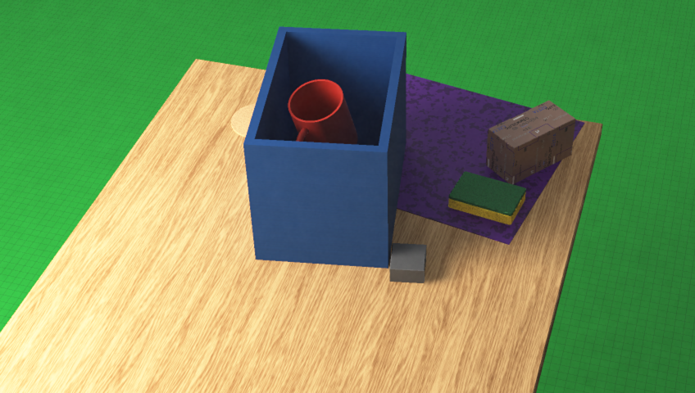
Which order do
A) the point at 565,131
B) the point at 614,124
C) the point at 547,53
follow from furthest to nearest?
the point at 547,53 > the point at 614,124 > the point at 565,131

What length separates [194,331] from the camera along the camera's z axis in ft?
5.627

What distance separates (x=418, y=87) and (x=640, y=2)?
2.043m

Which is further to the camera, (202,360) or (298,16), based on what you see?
(298,16)

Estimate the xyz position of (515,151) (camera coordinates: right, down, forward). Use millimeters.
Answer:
(261, -70, 1891)

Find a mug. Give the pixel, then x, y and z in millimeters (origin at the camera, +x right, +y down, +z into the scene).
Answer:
(318,106), at (-44, -136, 1835)

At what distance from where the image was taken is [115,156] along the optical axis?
3422mm

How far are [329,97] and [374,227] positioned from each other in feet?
0.706

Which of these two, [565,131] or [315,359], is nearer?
[315,359]

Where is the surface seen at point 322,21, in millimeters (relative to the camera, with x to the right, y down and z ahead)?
(-81, -566, 3927)

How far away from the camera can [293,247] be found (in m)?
1.794

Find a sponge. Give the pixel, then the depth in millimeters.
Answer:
(487, 197), 1875 millimeters

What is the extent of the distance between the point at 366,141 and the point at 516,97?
1.652 metres

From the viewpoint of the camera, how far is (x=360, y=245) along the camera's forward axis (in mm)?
1774

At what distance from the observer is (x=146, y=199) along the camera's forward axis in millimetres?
1936

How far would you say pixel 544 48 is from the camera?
12.378 ft

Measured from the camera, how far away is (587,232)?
10.267ft

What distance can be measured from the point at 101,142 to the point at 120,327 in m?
1.823

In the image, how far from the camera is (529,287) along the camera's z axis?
1.762 metres
